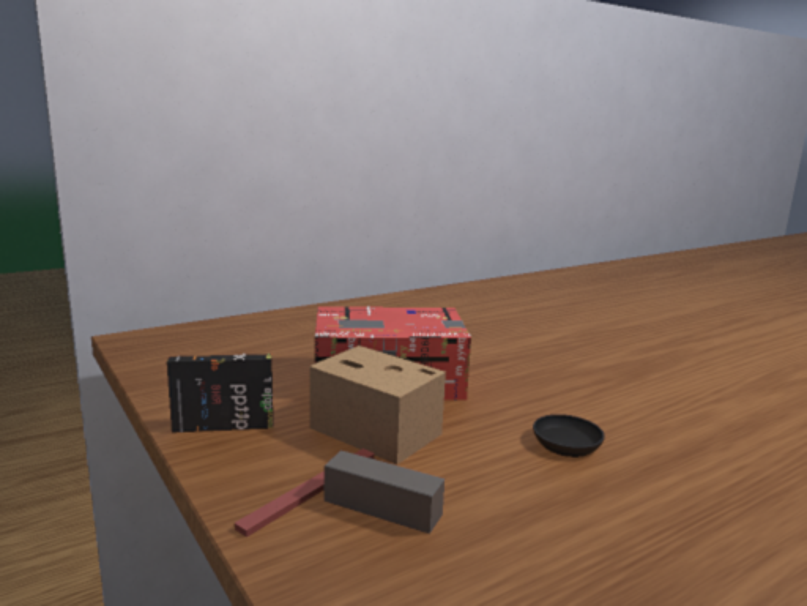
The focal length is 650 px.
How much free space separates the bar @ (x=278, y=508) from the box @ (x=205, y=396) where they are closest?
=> 100 mm
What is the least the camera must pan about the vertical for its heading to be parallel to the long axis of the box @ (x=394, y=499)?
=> 66 deg
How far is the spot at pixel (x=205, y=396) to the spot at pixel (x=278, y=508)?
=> 166 mm
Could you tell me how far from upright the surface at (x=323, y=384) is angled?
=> 0 deg
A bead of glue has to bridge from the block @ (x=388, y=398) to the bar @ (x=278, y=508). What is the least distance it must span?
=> 6 mm
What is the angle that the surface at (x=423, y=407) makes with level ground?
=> 90 deg
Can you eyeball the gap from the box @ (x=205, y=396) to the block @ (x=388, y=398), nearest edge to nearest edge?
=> 37 mm
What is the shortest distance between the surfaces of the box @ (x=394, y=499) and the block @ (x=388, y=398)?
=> 54 mm
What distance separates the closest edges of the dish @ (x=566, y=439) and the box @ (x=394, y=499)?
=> 147 mm
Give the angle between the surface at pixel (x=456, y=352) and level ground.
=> 90 deg
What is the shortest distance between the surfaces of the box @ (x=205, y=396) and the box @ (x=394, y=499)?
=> 124 mm
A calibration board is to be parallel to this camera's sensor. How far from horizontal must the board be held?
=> 73 deg
